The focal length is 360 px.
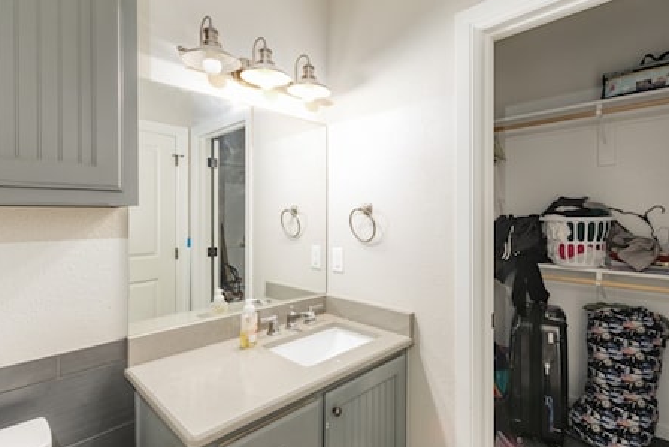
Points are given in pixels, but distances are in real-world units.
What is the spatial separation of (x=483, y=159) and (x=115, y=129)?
1.21 m

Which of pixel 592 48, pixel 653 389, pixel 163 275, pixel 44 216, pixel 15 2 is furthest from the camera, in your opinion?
pixel 592 48

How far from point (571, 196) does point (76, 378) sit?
8.83ft

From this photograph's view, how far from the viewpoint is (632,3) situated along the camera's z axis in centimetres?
205

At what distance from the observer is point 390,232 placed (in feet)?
5.47

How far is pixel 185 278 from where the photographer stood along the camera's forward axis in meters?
1.56

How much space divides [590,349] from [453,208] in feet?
4.72

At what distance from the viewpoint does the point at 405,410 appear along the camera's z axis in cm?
155

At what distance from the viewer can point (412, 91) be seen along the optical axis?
160 centimetres

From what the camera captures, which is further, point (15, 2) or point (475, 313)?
point (475, 313)

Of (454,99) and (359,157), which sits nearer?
(454,99)

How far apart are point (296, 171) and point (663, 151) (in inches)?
82.1

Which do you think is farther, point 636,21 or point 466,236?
point 636,21

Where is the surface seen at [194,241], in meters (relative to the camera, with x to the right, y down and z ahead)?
(-0.57, 0.08, 1.60)

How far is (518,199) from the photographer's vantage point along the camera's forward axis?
8.25 ft

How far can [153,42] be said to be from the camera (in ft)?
4.83

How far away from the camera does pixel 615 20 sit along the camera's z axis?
6.91 feet

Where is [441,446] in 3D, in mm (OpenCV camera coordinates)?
(463, 954, 1436)

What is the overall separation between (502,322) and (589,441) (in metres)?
0.86

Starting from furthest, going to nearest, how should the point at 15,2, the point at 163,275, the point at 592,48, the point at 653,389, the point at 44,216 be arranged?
1. the point at 592,48
2. the point at 653,389
3. the point at 163,275
4. the point at 44,216
5. the point at 15,2

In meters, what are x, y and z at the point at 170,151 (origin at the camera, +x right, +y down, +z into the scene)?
(-0.62, -0.27, 1.52)

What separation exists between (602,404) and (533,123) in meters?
1.81

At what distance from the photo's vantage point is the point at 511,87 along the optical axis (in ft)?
8.49
